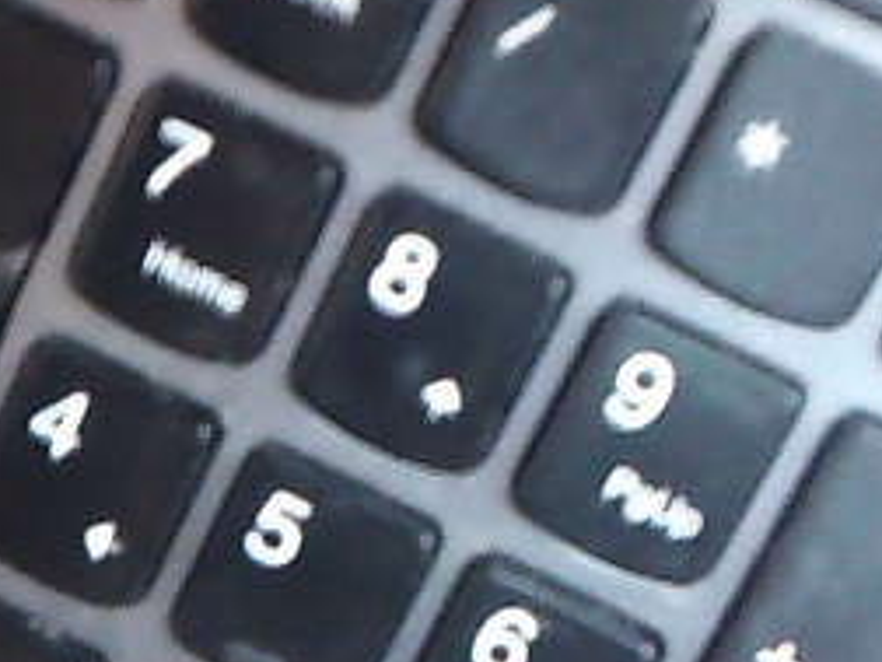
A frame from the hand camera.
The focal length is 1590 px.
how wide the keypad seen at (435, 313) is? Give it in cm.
Looks like 1.3 centimeters.
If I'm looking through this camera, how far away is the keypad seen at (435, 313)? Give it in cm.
It's 9.7 centimeters away.
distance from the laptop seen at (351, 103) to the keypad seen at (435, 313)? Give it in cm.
The distance is about 1.4 centimeters.
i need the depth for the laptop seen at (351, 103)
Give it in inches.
About 3.7 inches from the camera.
